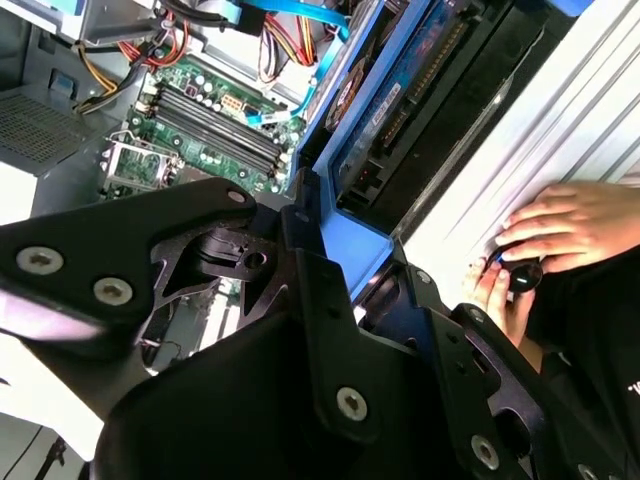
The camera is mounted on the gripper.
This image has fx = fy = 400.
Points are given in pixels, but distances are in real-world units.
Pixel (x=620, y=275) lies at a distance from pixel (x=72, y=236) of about 26.7 inches.
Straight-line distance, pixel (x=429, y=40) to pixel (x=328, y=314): 3.7 inches.
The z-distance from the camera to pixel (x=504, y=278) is 18.5 inches.
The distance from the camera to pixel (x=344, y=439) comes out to 2.4 inches.
